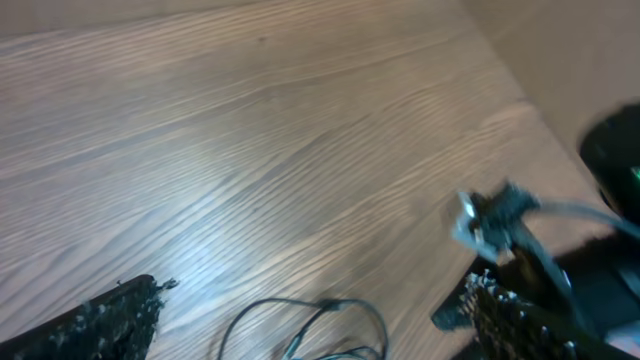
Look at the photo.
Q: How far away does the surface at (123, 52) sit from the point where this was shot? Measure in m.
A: Measured from the camera, the surface at (123, 52) is 0.42 metres away.
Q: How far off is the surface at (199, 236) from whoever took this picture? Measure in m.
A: The distance between the lens and the surface at (199, 236) is 0.38 metres.
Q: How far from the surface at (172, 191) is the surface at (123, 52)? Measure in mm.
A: A string stretched from the surface at (123, 52) to the surface at (172, 191) would measure 200 millimetres.
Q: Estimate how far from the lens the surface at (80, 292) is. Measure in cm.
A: Along the camera's viewing axis, the surface at (80, 292) is 32 centimetres out.
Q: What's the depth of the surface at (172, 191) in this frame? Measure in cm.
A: The depth of the surface at (172, 191) is 39 centimetres.
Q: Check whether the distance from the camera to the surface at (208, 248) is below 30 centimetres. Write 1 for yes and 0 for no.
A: 0
